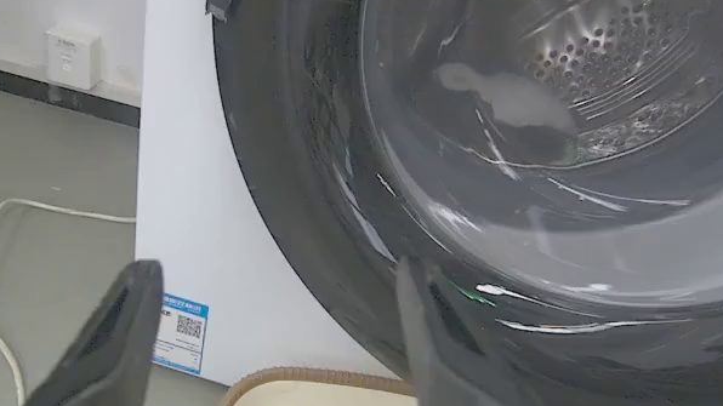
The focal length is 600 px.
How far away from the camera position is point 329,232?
47.1cm

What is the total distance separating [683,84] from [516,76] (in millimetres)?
114

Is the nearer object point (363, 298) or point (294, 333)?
point (363, 298)

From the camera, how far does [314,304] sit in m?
0.558

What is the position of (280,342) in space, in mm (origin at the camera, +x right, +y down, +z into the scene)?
(-83, 143, 592)

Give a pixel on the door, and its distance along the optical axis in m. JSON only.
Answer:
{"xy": [291, 121], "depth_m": 0.431}

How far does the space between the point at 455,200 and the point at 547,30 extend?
5.59 inches

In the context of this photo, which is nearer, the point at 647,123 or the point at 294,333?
the point at 647,123

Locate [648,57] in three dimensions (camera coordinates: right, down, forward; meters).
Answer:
(0.199, -0.101, 0.446)

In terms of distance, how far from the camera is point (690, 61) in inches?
17.43

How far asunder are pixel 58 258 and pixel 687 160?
2.426 feet

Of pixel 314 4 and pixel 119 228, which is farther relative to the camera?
pixel 119 228

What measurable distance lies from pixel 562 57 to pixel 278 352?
37.6 cm

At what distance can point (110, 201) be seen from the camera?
3.021 ft

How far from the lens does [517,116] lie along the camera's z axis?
1.563ft

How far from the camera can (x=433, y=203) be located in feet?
1.612

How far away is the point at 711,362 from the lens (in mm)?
459

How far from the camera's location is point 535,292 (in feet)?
1.578
